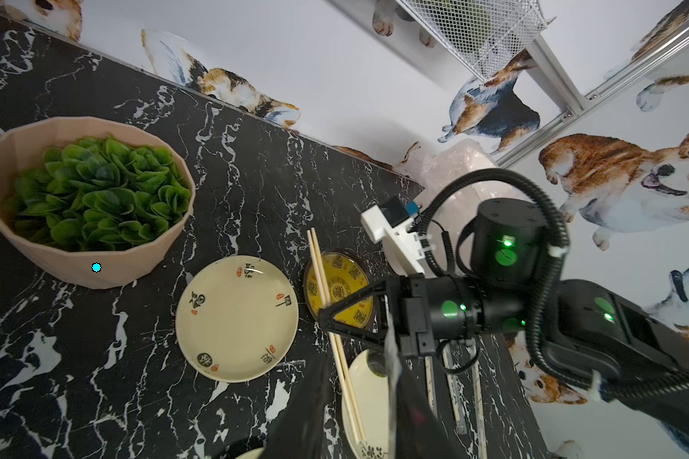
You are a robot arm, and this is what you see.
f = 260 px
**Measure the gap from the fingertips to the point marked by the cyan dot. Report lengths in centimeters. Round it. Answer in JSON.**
{"value_cm": 26}

